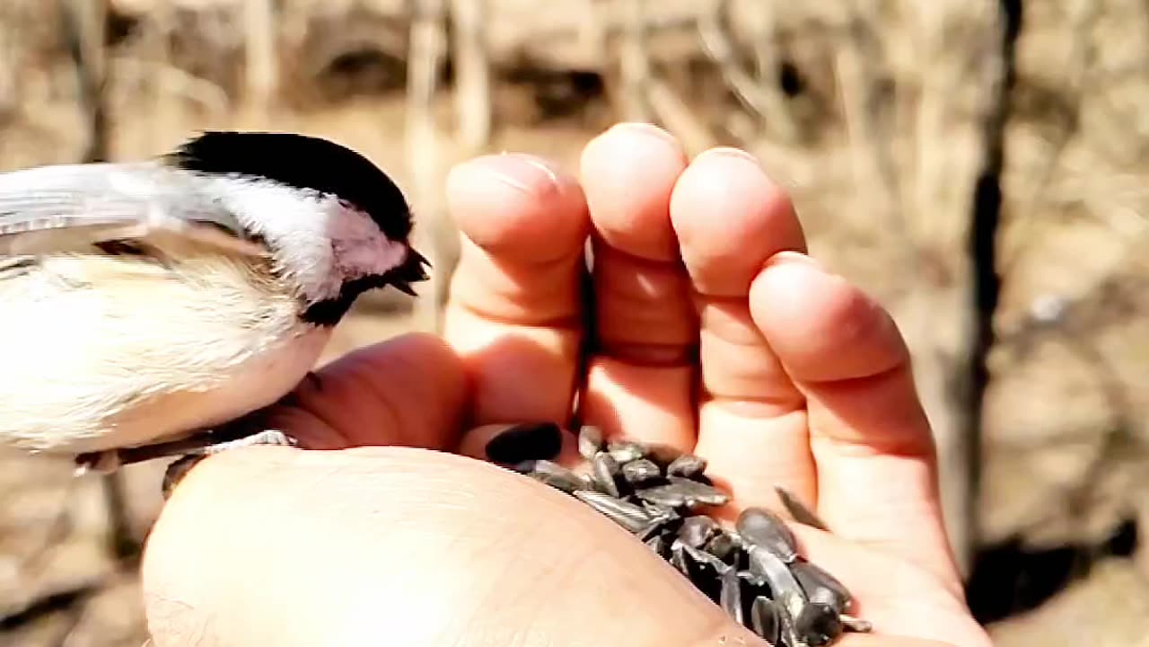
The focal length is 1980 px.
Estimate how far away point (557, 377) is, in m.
0.291
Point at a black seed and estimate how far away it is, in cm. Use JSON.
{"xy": [618, 510], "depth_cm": 26.6}
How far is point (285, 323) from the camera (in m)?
0.266
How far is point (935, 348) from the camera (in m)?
0.365
